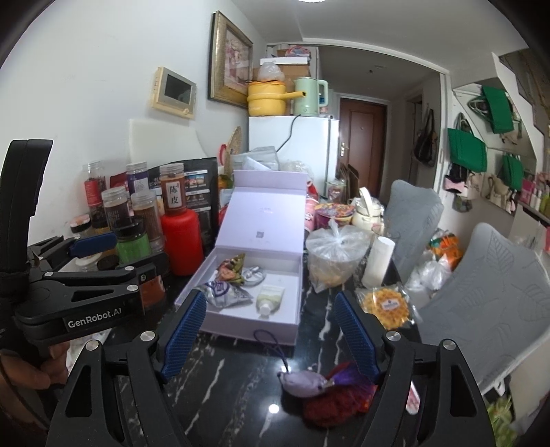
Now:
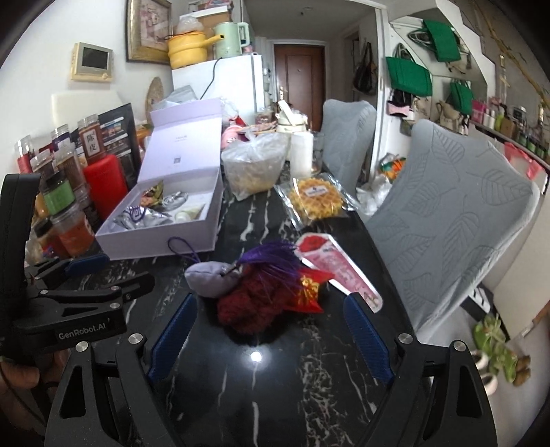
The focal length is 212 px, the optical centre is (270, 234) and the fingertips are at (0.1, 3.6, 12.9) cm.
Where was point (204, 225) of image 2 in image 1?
[295, 327]
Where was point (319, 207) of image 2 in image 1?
[390, 321]
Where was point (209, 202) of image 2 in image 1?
[295, 299]
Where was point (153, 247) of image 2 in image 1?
[236, 330]
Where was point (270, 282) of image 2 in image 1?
[354, 396]
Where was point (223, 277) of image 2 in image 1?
[320, 389]
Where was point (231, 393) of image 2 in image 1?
out of view
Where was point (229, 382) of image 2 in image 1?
out of view
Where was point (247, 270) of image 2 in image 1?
[337, 385]
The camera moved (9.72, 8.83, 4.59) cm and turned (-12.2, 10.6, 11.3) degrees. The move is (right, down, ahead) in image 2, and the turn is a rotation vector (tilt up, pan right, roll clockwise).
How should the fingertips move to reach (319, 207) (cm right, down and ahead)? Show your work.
Same point in image 1: (390, 321)
Lens distortion: too large to triangulate
Depth by eye ≈ 33.5 cm
Right of the camera ≈ 7.9 cm
Down from the camera ≈ -4.4 cm
From the fingertips = (right, down, depth) − fingertips = (7.9, -4.4, 33.5) − (0.1, 3.6, 12.9) = (7.8, -8.0, 20.6) cm
Between the fingers? no
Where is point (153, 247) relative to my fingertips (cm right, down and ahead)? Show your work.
Same point in image 1: (236, 330)
Lens distortion: too large to triangulate
Depth by eye ≈ 31.1 cm
Right of the camera ≈ -19.3 cm
Down from the camera ≈ 2.1 cm
From the fingertips = (right, down, depth) − fingertips = (-19.3, 2.1, 31.1) − (0.1, 3.6, 12.9) = (-19.4, -1.5, 18.2) cm
Between the fingers? no
